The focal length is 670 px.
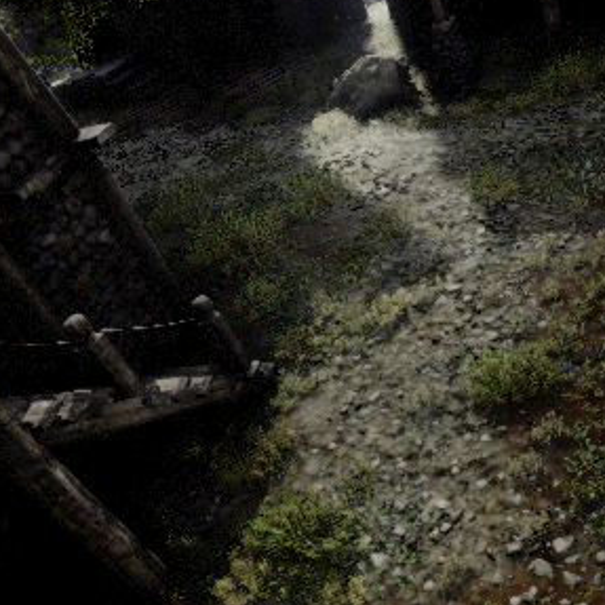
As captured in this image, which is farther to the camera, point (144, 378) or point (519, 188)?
point (519, 188)

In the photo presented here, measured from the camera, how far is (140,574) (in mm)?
8016

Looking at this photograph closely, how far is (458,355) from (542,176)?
5.39 m

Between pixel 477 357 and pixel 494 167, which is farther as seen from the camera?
pixel 494 167

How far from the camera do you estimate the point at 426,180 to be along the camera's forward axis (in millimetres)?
14338

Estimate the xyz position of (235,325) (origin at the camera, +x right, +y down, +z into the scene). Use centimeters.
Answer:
(-114, 49, 1282)

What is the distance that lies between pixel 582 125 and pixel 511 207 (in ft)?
11.4

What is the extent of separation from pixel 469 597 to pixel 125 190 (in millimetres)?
15270

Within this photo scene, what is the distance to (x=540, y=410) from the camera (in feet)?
27.0

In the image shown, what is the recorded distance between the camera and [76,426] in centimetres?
776

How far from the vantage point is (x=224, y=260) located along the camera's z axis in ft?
44.2

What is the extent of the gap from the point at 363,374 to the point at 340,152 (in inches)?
310

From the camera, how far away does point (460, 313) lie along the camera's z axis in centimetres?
1057

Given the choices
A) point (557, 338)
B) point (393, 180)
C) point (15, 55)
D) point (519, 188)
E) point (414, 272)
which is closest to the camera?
point (557, 338)

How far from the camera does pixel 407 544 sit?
735 centimetres

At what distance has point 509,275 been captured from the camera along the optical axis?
1085cm

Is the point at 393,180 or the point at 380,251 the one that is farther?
the point at 393,180

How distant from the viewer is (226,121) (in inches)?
859

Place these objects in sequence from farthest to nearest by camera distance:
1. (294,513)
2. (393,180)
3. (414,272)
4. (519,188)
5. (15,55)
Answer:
(393,180)
(519,188)
(414,272)
(15,55)
(294,513)

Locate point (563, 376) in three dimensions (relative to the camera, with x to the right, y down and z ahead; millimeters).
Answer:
(3484, 964, 8487)

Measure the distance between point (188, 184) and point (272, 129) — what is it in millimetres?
3338

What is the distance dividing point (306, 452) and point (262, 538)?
1508 mm

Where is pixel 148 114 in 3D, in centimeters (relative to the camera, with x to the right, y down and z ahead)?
(-492, -614, 2543)
